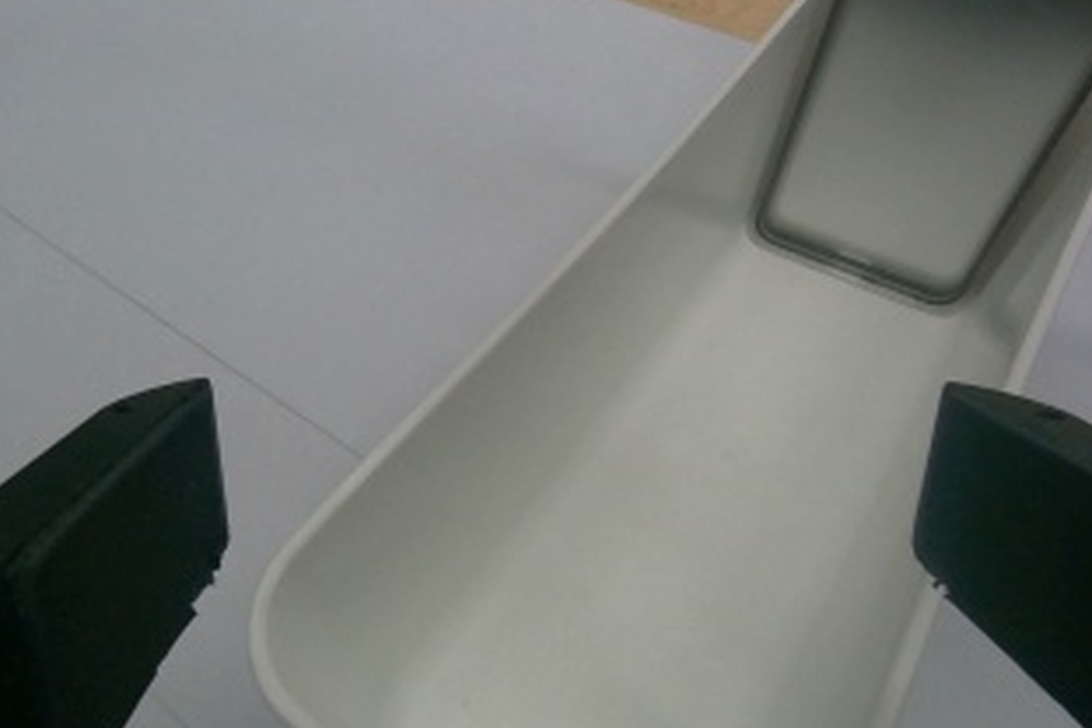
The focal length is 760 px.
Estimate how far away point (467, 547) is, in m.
0.213
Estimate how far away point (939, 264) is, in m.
0.277
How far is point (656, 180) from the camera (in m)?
0.195
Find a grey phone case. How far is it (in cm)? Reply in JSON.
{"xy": [967, 50], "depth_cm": 23.8}
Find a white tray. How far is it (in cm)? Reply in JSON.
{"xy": [596, 596], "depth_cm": 22.5}
